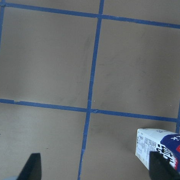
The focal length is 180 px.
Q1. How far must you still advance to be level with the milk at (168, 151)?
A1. 15.7 centimetres

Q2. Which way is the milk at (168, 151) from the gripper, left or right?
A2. right

